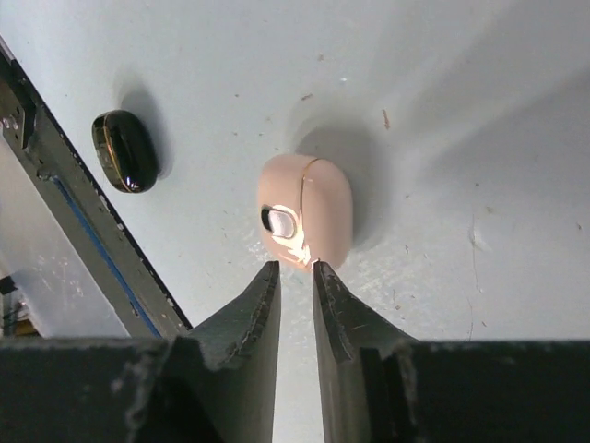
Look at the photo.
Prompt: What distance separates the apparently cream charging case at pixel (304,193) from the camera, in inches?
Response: 6.2 in

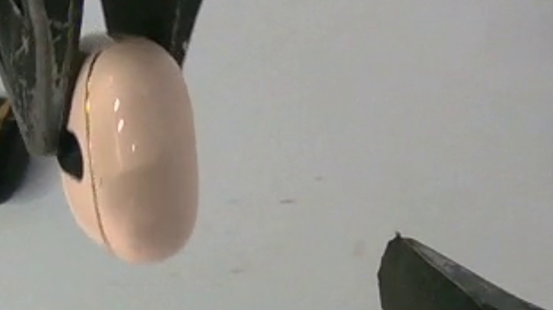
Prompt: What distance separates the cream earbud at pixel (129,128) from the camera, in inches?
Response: 6.4 in

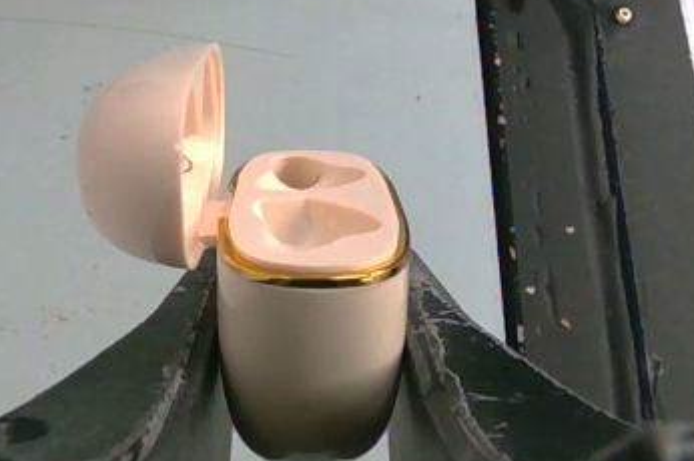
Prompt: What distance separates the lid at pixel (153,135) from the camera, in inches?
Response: 3.7 in

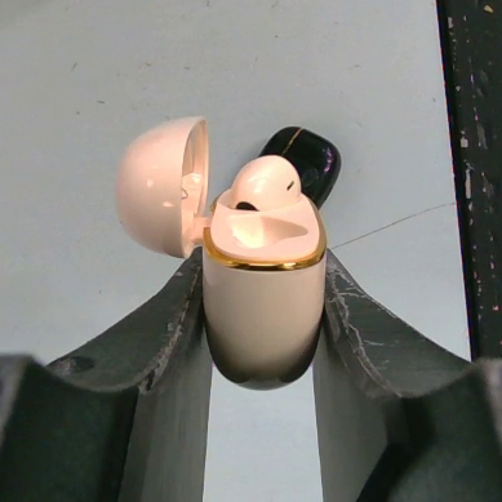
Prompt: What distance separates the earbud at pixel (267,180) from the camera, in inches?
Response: 4.7 in

